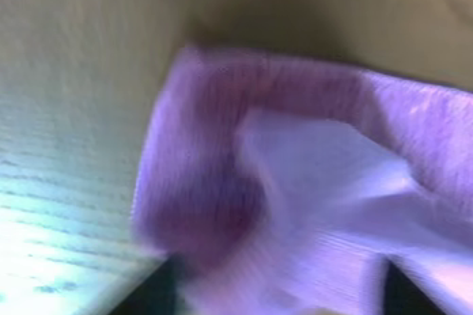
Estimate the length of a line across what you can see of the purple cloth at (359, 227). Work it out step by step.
Real size ≈ 13.8 cm
Edge pixels: (342, 313), (391, 77)
Size in the image = √((391 − 342)² + (313 − 77)²) = 241 px
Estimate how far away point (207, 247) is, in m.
0.222
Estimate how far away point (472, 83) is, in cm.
28.3
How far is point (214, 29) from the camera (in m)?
0.230
